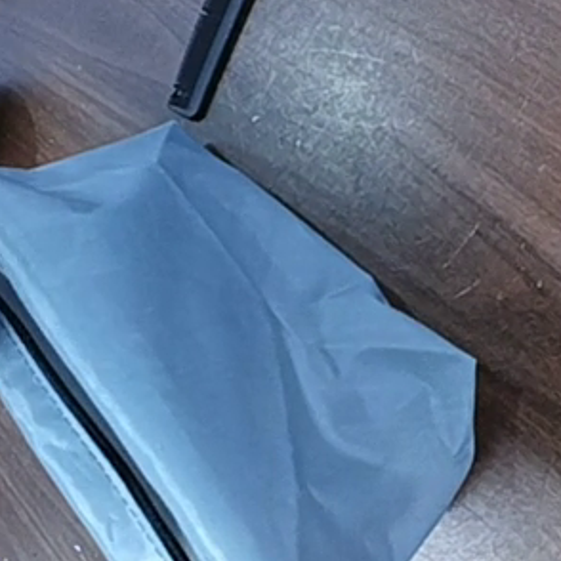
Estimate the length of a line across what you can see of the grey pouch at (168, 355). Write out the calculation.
Real size ≈ 10.2 cm
Opposite edges: (34, 450), (328, 244)
Apparent size = √((328 − 34)² + (450 − 244)²) = 359 px
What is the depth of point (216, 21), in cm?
24.6
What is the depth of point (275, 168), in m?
0.229
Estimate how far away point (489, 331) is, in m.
0.186
